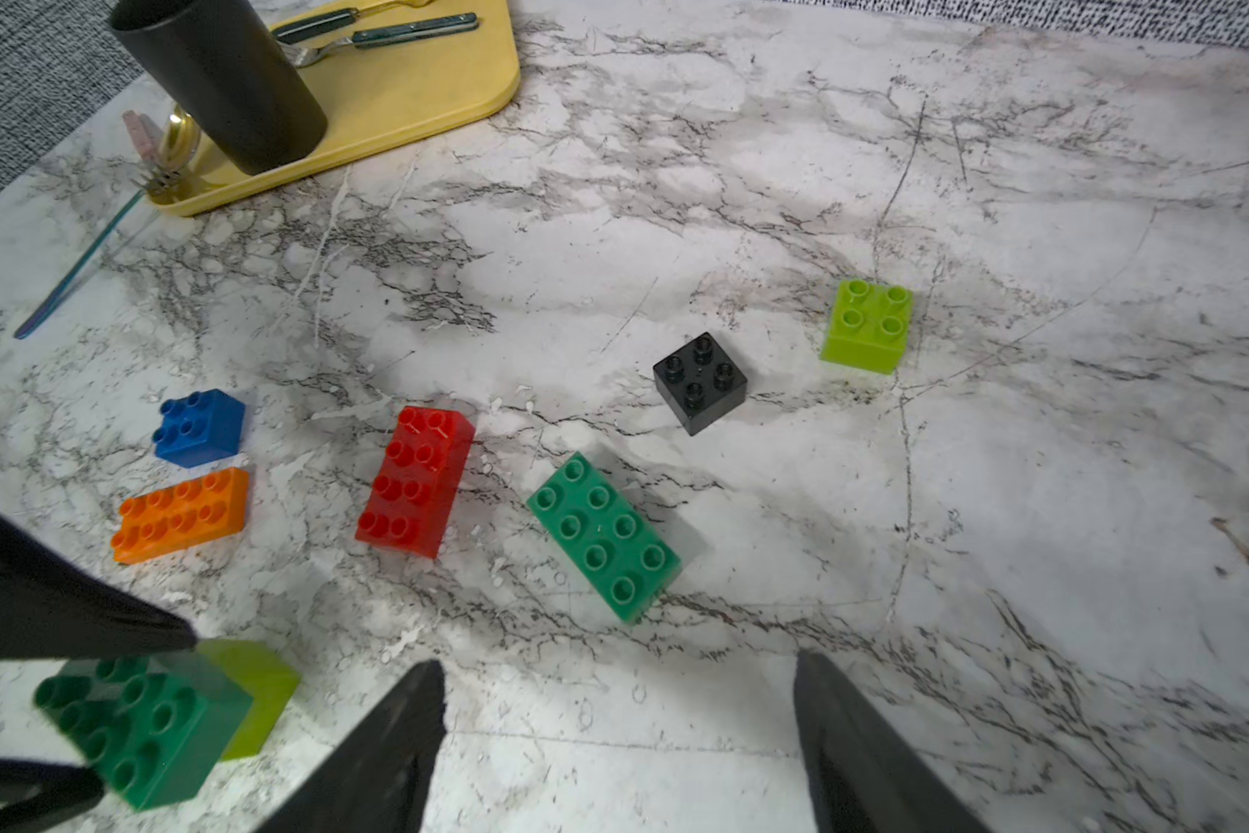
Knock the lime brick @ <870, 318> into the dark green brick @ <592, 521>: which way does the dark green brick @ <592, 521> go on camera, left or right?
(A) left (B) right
(A) left
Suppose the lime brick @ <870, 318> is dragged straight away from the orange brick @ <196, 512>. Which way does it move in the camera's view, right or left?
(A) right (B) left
(A) right
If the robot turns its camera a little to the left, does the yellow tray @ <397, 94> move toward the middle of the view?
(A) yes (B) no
(A) yes
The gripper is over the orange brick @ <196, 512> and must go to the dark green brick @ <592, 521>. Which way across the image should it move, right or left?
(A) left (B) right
(B) right
